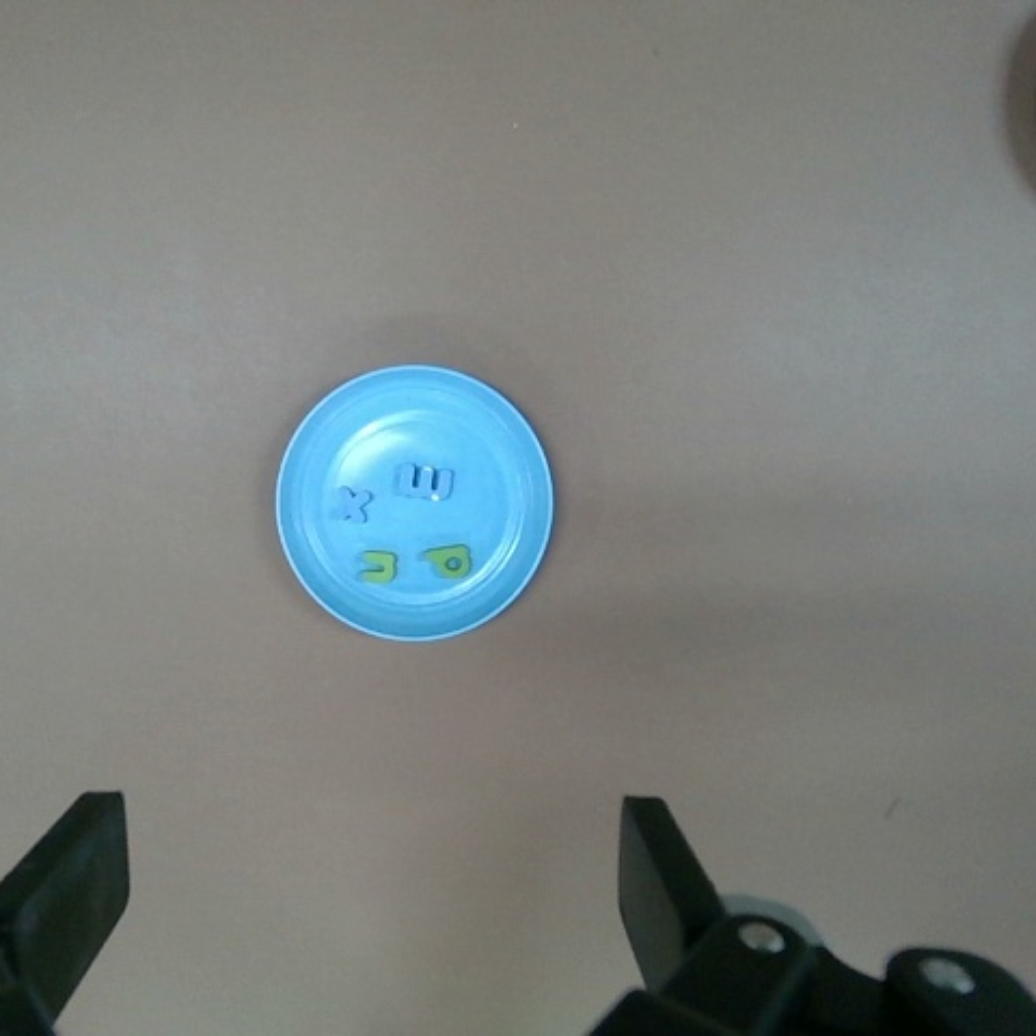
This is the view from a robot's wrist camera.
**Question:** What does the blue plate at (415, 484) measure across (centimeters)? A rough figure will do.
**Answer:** That'd be about 20 centimeters.

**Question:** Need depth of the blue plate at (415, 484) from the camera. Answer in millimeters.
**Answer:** I'd say 619 millimeters.

